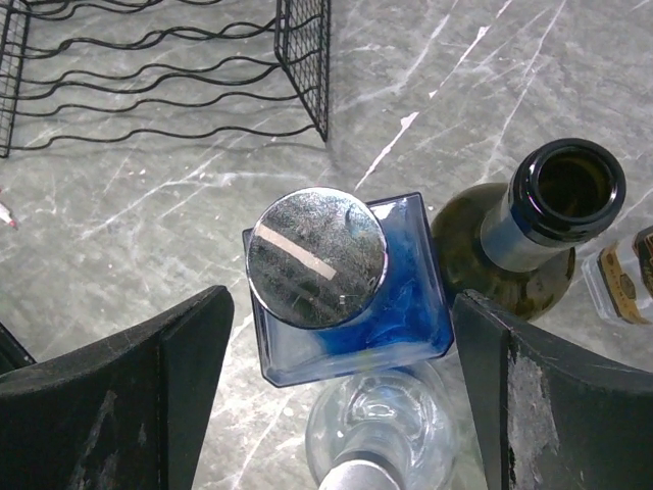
Input: Would it be a mistake to describe the dark green wine bottle at (511, 227) as being to the right of the blue bottle at (349, 305) in this photo?
Output: no
Input: Horizontally in the camera view, the space between the dark green wine bottle at (511, 227) and the blue bottle at (349, 305) lies on which side of the dark green wine bottle at (511, 227), right or left?
Output: left
Input: Suppose a depth sensor read the blue bottle at (349, 305) as exactly as far away as the white cap at (364, 470), and the reading for the white cap at (364, 470) was accurate. Was the reading for the blue bottle at (349, 305) too high or too low?
Output: too high
Input: If the items were numbered upward starting from the bottom of the picture, which of the white cap at (364, 470) or the dark green wine bottle at (511, 227) gets the larger number?
Output: the dark green wine bottle
Input: If pixel rows were numbered from the bottom of the photo upward, which of the blue bottle at (349, 305) or the dark green wine bottle at (511, 227) would sit on a lower-numbered row?
Output: the blue bottle
